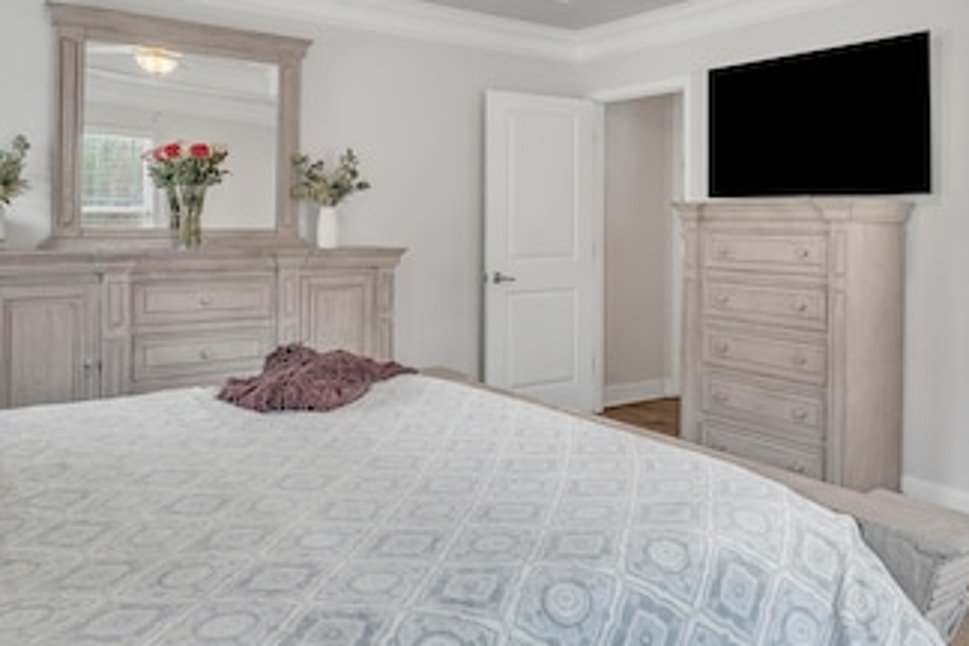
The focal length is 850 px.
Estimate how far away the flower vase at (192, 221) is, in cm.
407.4
